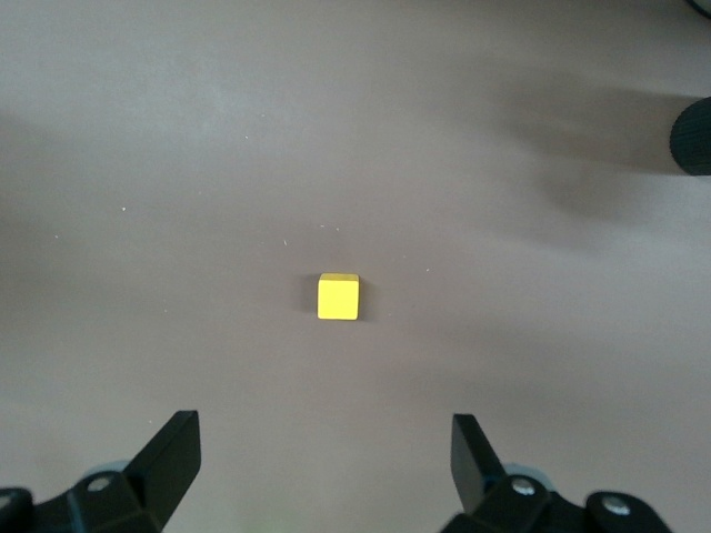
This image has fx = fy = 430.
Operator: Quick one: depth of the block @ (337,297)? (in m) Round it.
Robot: 0.53 meters
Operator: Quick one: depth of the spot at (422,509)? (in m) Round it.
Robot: 0.64 meters
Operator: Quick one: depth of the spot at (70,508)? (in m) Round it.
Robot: 0.10 meters
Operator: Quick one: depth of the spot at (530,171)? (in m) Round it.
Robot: 0.55 meters
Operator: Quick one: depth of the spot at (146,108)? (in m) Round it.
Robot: 0.54 meters
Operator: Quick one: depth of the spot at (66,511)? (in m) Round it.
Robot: 0.10 meters
